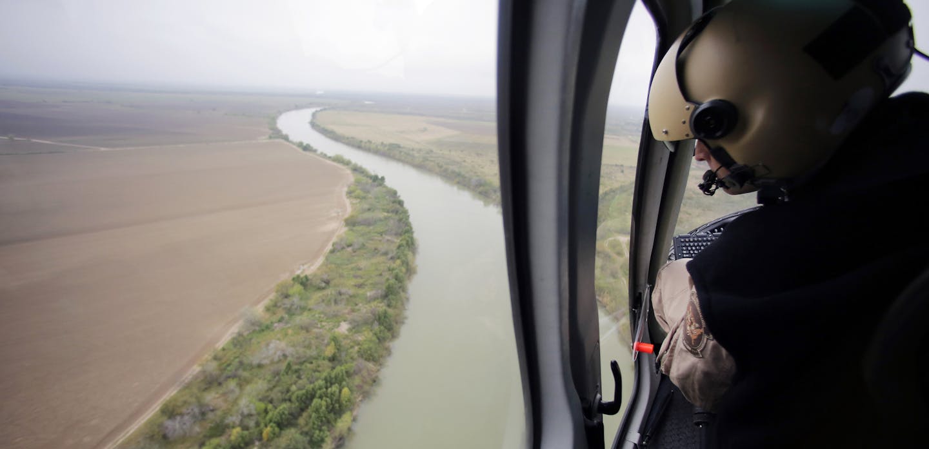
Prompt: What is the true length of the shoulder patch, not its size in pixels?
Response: roughly 4.3 inches

